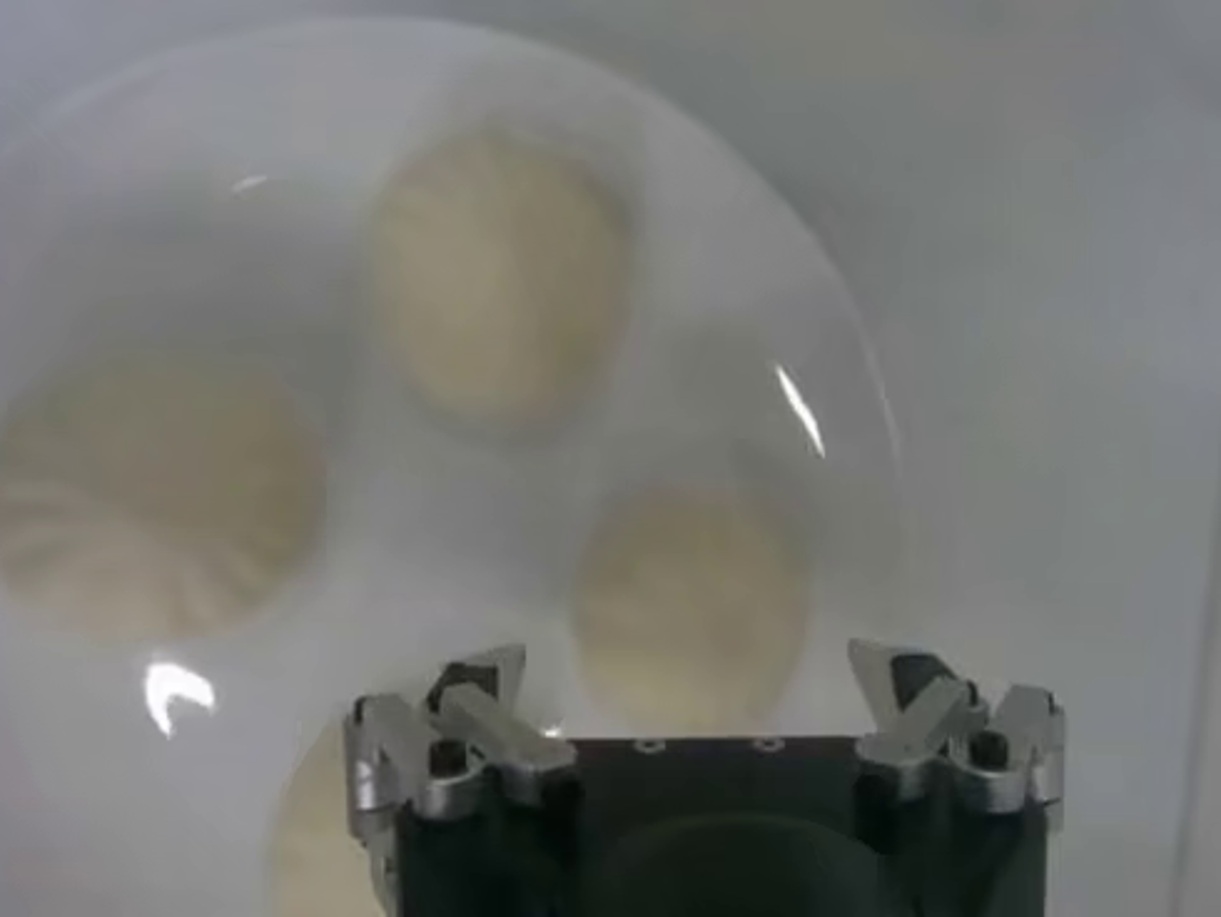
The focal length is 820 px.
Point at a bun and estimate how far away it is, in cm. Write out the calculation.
Position in the image: (502, 272)
Edge pixels: (438, 405), (544, 146)
Size in the image = √((544 − 438)² + (405 − 146)²) = 280 px
True size ≈ 8.7 cm
Depth = focal length × true size ÷ size in the image = 820 × 8.7 ÷ 280 = 25.5 cm
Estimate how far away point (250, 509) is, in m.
0.241
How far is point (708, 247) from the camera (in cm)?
27.3
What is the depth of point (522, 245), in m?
0.260
